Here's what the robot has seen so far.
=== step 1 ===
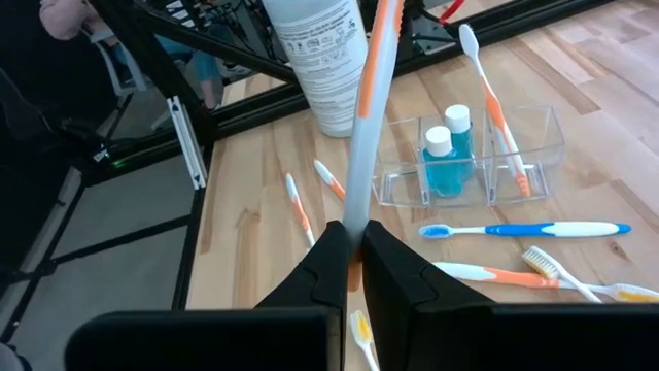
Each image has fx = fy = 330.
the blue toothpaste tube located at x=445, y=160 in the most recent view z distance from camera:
33.0 cm
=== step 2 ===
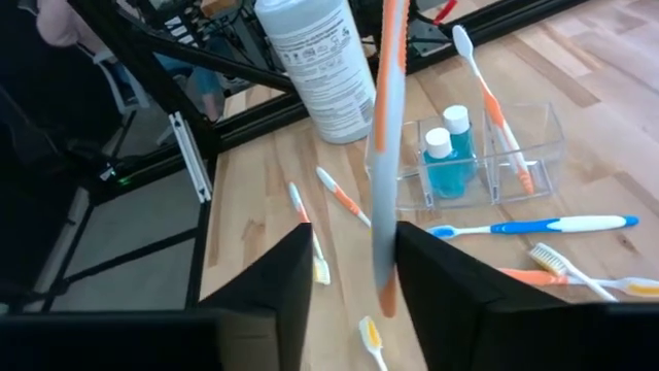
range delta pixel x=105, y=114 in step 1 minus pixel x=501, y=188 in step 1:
257.8 cm
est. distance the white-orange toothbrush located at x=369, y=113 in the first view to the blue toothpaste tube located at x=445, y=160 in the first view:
25.2 cm
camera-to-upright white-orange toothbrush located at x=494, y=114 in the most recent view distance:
33.1 cm
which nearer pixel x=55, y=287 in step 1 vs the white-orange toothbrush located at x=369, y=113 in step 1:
the white-orange toothbrush located at x=369, y=113 in step 1
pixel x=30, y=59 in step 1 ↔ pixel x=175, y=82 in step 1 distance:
280.1 cm
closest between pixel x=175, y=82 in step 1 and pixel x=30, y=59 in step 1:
pixel x=175, y=82 in step 1
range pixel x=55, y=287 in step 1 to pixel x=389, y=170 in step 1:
211.0 cm
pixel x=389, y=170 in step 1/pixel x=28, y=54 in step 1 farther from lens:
pixel x=28, y=54 in step 1
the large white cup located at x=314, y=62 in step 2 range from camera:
40.4 cm
